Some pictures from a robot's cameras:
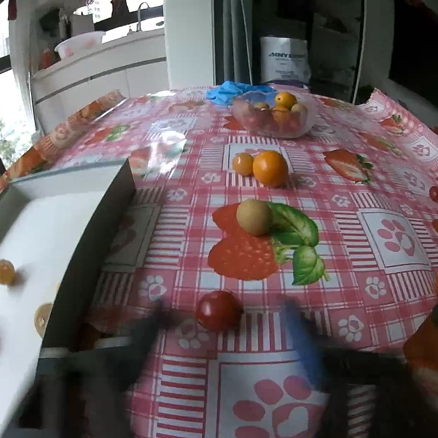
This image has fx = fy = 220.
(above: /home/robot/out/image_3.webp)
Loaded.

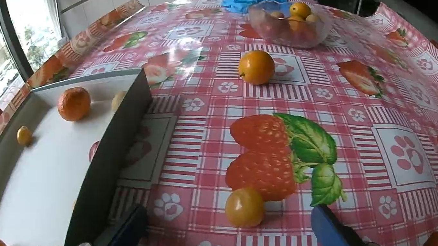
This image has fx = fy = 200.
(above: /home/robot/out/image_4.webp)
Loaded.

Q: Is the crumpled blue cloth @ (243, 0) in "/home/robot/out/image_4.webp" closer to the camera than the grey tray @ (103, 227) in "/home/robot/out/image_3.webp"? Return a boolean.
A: false
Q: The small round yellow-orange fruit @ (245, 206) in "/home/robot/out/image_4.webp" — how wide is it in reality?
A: 2.1 cm
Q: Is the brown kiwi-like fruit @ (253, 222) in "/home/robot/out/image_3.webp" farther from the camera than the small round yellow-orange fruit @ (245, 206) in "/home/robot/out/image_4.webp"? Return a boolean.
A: true
